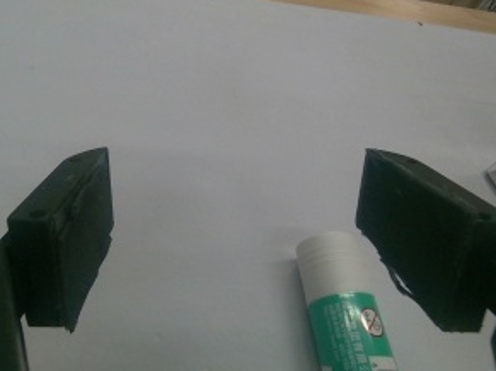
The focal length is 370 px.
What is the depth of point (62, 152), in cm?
18.6
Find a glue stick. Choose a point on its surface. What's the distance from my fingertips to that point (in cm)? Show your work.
Where the fingertips would meet: pixel (229, 191), depth ≈ 11.4 cm
Glue stick: pixel (346, 322), depth ≈ 13.3 cm
Forward = object depth - fingertip depth = 13.3 - 11.4 = 1.9 cm
Right of the fingertips ≈ 4.4 cm
Down from the fingertips ≈ 4.9 cm
Straight-line distance = √(forward² + right² + down²) = √(1.9² + 4.4² + 4.9²) = 6.9 cm
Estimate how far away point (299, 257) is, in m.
0.159
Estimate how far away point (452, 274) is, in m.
0.070
